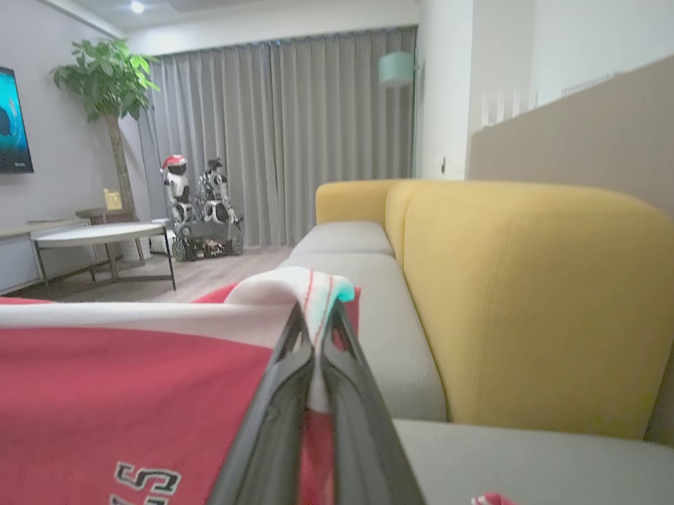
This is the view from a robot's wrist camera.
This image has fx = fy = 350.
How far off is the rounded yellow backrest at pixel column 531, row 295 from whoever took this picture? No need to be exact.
Roughly 21 inches
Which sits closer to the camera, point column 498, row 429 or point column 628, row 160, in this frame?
Point column 498, row 429
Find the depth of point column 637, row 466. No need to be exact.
Roughly 16 inches
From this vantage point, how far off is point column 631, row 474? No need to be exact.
Roughly 15 inches
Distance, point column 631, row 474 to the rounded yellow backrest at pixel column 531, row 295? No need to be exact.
Roughly 10 inches
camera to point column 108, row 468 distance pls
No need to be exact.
Roughly 5 inches
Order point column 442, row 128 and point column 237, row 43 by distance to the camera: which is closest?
Point column 442, row 128
